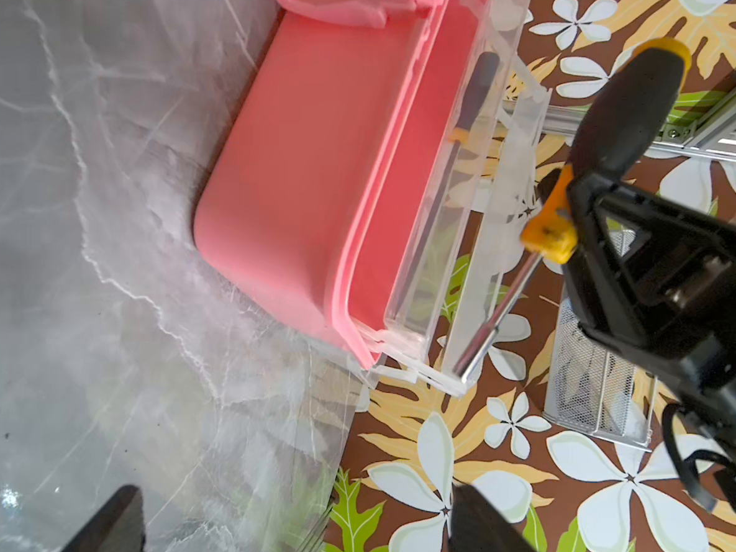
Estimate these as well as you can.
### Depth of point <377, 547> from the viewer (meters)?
0.756 m, roughly.

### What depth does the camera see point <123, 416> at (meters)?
Close to 0.154 m.

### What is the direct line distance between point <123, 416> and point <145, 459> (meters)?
Approximately 0.033 m.

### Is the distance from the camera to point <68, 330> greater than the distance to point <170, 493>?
no

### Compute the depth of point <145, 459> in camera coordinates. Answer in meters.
Point <145, 459> sits about 0.176 m away.

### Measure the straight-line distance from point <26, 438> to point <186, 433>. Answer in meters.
The distance is about 0.096 m.

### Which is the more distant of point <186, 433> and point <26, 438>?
Point <186, 433>, it's more distant.

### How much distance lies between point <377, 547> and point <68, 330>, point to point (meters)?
Around 0.778 m, point to point.

